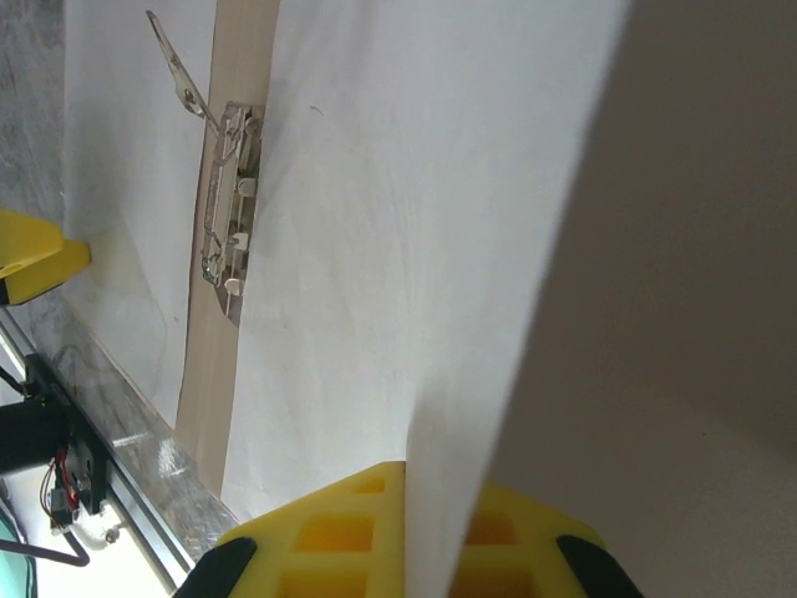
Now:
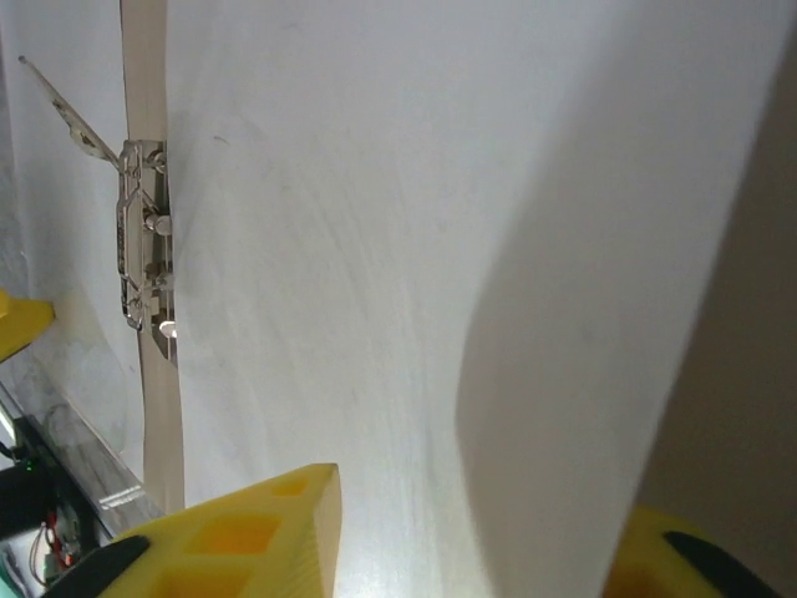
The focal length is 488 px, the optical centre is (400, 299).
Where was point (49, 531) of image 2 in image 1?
[58, 467]
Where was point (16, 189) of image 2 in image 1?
[61, 129]
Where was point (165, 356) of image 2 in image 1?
[223, 312]
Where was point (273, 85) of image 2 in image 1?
[387, 69]
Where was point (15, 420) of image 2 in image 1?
[26, 356]
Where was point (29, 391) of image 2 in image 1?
[45, 330]
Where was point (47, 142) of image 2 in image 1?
[108, 87]
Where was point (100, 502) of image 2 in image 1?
[114, 442]
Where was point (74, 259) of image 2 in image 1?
[122, 206]
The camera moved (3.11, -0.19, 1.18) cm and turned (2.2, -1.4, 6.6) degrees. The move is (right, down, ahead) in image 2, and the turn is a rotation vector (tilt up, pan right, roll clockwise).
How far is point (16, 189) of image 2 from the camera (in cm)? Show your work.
Match in image 1: (61, 129)
Lens distortion: small
With the camera's turn undone = (61, 129) rotated by (-2.2, 1.4, -6.6) degrees = (66, 190)
Disparity in x = 66 − 16 = 50 px
Pixels from centre = 66 − 400 = -334 px
Depth = (focal length × move right − pixels from centre × move ahead) / disparity = (488 × 3.11 − (-334) × 1.18) / 50 = (1517.68 − (-394.12)) / 50 = 1911.8 / 50 = 38.2 cm
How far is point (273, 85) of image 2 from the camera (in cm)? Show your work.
Match in image 1: (387, 69)
Lens distortion: small
With the camera's turn undone = (387, 69) rotated by (-2.2, 1.4, -6.6) degrees = (374, 94)
Disparity in x = 374 − 273 = 101 px
Pixels from centre = 374 − 400 = -26 px
Depth = (focal length × move right − pixels from centre × move ahead) / disparity = (488 × 3.11 − (-26) × 1.18) / 101 = (1517.68 − (-30.68)) / 101 = 1548.36 / 101 = 15.3 cm
